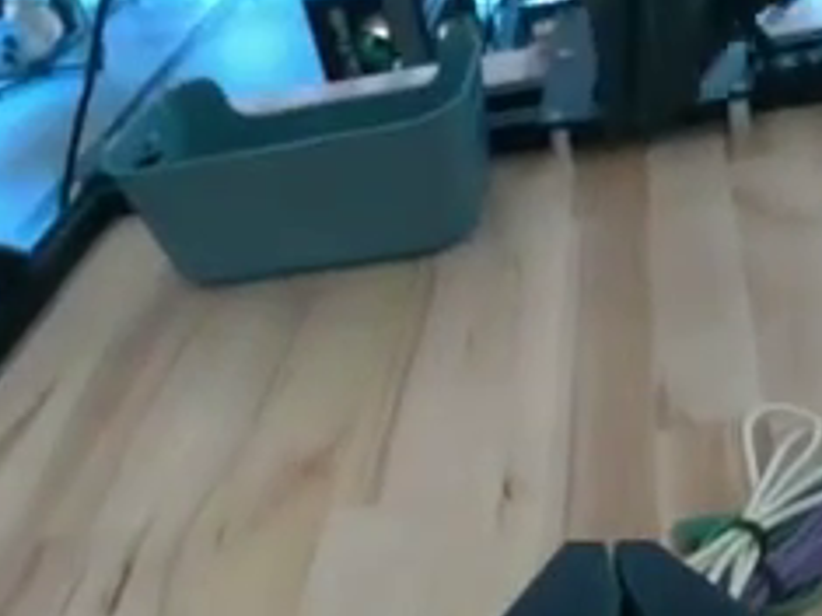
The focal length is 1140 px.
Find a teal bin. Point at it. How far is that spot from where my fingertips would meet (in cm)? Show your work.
Where the fingertips would meet: pixel (616, 601), depth: about 11.0 cm
Teal bin: pixel (337, 183), depth: about 61.1 cm
Forward = object depth - fingertip depth = 61.1 - 11.0 = 50.1 cm
Right of the fingertips: about -10.4 cm
Down from the fingertips: about -13.7 cm
Straight-line distance = sqrt(forward^2 + right^2 + down^2) = sqrt(50.1^2 + (-10.4)^2 + (-13.7)^2) = 53.0 cm
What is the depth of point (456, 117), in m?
0.61
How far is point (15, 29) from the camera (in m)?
4.45
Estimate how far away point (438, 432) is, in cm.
49.6
